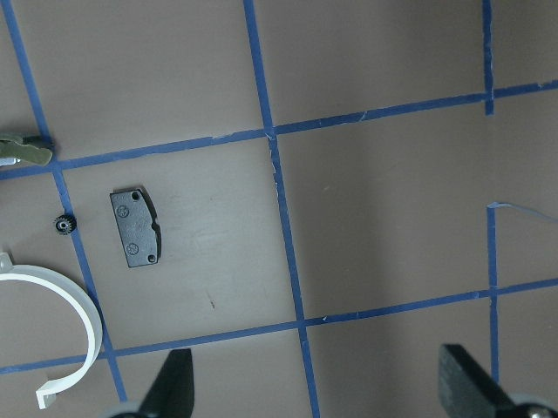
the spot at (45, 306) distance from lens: 0.484 m
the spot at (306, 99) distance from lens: 0.435 m
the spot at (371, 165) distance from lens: 0.455 m
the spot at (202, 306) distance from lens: 0.491 m
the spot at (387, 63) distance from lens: 0.429 m
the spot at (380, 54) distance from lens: 0.426 m
